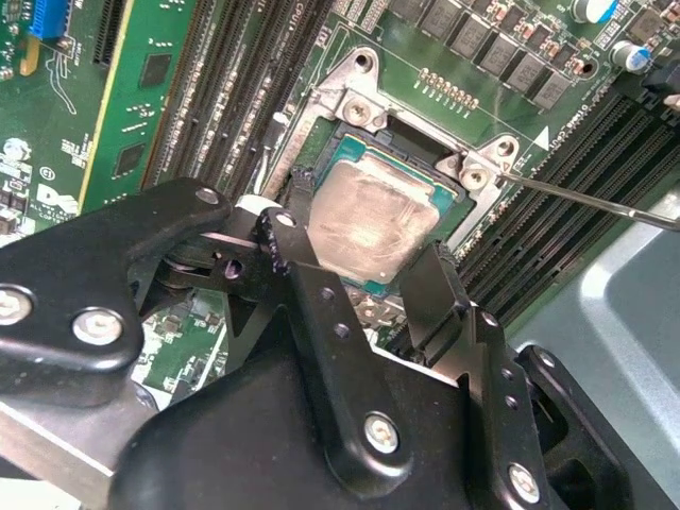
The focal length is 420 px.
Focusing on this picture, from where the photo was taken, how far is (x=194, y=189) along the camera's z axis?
103 mm

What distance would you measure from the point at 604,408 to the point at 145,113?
17.5 cm

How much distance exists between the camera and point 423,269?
14.6 cm

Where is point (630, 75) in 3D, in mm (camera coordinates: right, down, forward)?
(89, -54, 126)

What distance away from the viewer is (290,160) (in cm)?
14.6

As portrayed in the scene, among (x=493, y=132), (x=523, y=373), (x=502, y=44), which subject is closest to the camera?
(x=523, y=373)

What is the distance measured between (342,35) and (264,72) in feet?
0.087

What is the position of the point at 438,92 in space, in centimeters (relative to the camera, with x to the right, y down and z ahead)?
(3.2, -5.1, 13.3)

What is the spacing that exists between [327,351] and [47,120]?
134mm

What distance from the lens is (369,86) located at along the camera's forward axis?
13.1 cm

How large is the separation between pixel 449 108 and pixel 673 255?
0.311 ft

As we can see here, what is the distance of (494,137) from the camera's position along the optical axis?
0.141 m

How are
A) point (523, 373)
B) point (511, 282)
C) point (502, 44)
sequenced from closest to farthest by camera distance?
point (523, 373), point (502, 44), point (511, 282)

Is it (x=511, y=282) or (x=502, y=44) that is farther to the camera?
(x=511, y=282)

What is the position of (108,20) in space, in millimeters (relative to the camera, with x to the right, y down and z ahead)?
(-63, -64, 115)

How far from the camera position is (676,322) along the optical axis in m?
0.136

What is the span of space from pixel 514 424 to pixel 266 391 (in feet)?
0.157

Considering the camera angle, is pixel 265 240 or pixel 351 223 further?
pixel 351 223

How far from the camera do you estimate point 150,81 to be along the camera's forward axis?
0.116 meters

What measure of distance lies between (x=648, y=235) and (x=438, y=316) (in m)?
0.096

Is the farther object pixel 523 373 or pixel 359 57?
pixel 359 57

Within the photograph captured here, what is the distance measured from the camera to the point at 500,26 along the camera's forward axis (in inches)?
4.78

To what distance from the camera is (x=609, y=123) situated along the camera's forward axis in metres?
0.136
